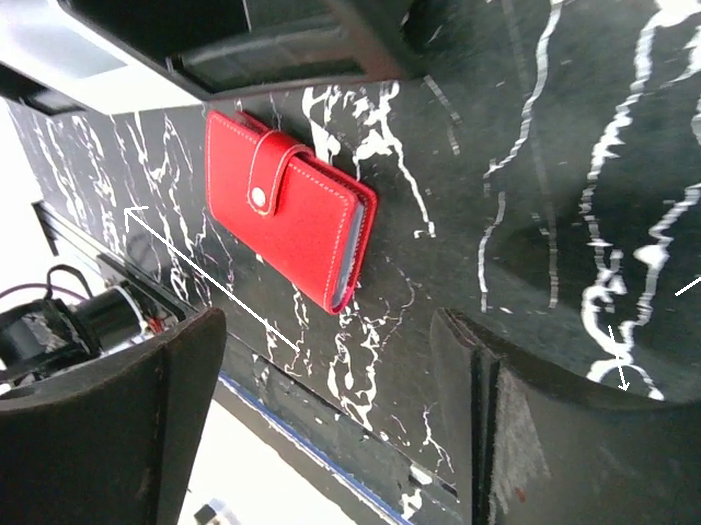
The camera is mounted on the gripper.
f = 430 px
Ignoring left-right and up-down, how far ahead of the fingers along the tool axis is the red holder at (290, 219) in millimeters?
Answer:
72
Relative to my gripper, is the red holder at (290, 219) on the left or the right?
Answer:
left
